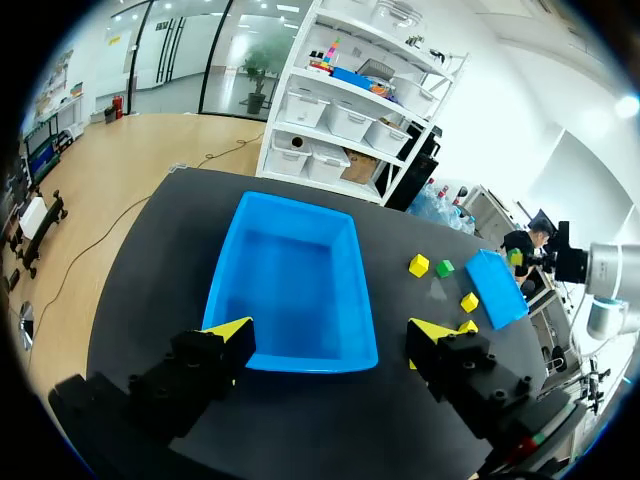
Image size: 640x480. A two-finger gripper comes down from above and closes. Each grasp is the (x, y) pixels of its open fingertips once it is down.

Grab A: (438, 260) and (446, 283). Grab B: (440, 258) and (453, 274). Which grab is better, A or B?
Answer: A

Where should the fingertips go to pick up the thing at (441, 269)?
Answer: [[435, 262], [449, 279]]

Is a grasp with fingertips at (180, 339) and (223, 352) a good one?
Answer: No

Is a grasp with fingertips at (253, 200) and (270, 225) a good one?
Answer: Yes

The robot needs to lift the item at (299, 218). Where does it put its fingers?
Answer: [[213, 263], [239, 268]]

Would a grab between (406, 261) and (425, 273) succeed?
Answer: Yes

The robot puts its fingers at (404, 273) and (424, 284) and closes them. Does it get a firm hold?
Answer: No

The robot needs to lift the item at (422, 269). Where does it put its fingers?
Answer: [[412, 256], [422, 281]]

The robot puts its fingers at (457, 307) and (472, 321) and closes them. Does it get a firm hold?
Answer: No

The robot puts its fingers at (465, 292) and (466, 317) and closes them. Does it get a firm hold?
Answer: Yes

